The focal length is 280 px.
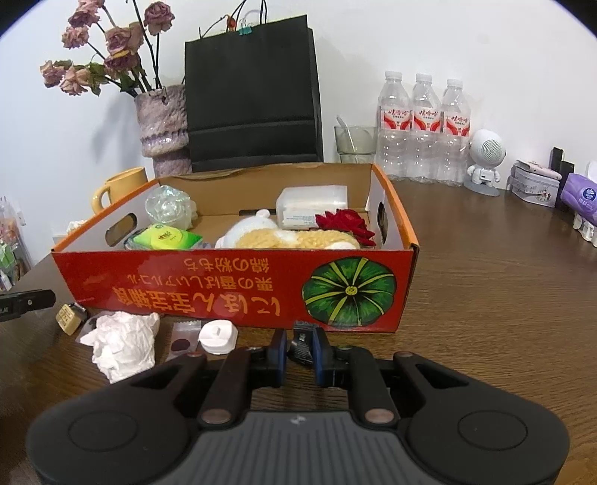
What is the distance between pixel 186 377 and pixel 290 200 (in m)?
0.28

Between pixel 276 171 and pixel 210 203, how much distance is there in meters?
0.11

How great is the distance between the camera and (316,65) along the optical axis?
16.49 inches

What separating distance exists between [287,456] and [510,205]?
1.878 ft

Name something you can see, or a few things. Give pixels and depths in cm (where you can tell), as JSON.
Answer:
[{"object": "crumpled tissue", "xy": [123, 341], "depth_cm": 15.4}, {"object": "brass padlock", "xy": [68, 319], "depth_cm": 19.6}, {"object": "glass", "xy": [353, 144]}, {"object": "small sachet", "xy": [183, 338], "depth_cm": 18.8}, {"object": "black paper bag", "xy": [254, 101], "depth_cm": 42.2}, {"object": "red-orange cardboard box", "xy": [231, 284], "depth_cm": 17.9}]

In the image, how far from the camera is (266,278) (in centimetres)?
17.3

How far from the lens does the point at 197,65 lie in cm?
39.4

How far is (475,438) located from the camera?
0.136 feet

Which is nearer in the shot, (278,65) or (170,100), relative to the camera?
(278,65)

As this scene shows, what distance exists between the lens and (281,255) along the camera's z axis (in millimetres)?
161

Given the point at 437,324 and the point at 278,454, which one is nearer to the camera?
the point at 278,454

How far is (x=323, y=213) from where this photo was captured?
311 mm

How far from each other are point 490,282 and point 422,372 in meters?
0.21

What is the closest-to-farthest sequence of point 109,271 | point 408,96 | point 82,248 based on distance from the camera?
point 109,271
point 82,248
point 408,96

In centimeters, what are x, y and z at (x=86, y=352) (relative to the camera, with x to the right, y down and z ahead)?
(-18.8, 7.3, 18.2)

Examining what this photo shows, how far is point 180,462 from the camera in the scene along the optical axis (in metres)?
0.04

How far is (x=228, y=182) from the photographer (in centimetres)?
37.1

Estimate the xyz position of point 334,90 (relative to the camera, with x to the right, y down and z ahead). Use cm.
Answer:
(7.0, -36.7, 48.1)
